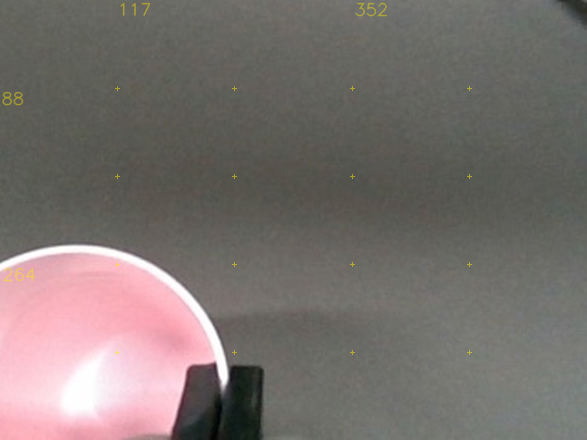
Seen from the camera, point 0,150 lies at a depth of 241 millimeters.
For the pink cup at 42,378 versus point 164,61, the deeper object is point 164,61.
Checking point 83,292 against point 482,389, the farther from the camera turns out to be point 482,389.
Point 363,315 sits 243 millimeters from the camera.
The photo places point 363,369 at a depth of 241 millimeters.
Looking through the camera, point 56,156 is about 242 millimeters away.
